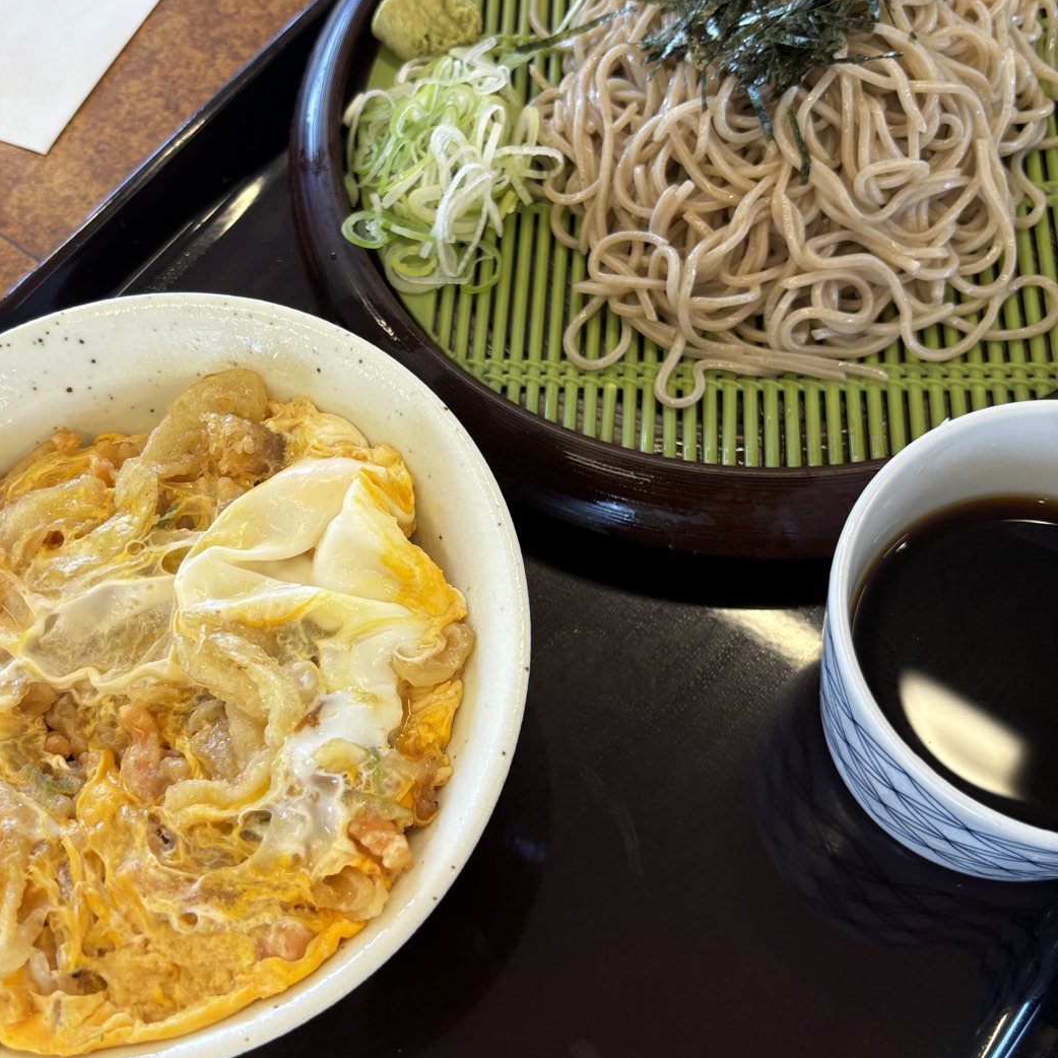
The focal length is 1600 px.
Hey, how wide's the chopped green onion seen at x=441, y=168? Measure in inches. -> My estimate is 1.7 inches.
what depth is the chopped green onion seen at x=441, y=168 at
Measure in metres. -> I'd estimate 0.342 metres.
